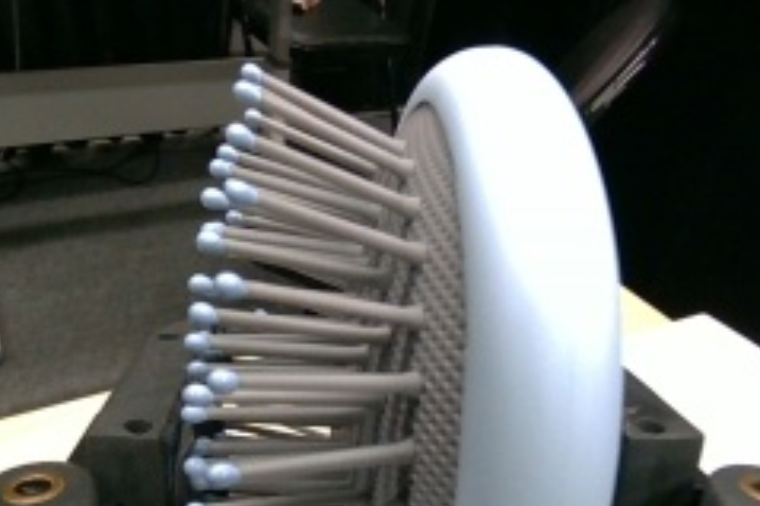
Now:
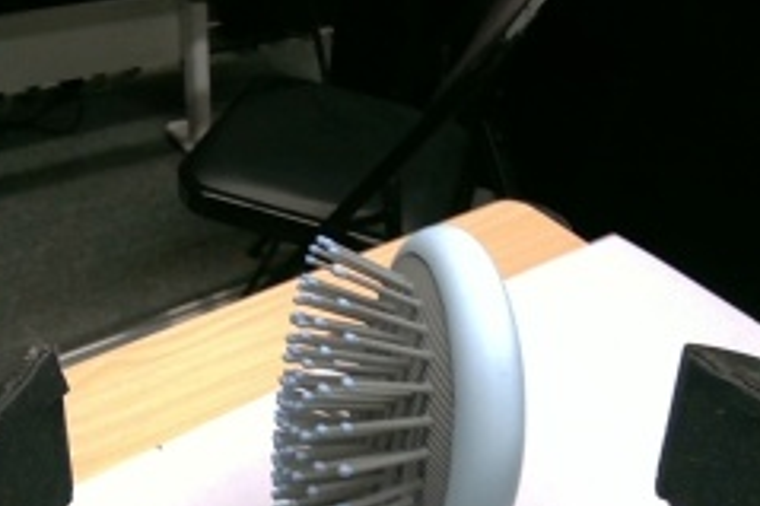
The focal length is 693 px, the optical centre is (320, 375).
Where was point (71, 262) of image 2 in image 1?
[129, 305]
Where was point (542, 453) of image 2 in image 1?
out of view
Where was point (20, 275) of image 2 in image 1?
[78, 313]
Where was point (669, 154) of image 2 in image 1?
[752, 245]
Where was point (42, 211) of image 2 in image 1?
[108, 254]
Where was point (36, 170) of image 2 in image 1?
[108, 215]
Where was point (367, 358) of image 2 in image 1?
moved
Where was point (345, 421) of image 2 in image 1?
moved
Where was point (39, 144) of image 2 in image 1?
[114, 192]
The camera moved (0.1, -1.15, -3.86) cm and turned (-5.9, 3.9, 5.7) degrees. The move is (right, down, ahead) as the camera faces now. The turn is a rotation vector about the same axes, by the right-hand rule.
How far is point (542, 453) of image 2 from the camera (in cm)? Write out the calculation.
Same point in image 1: out of view, so can't triangulate
Estimated depth: about 38.7 cm
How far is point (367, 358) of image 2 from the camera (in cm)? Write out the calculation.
Same point in image 1: it moved, so can't triangulate
Estimated depth: about 12.2 cm
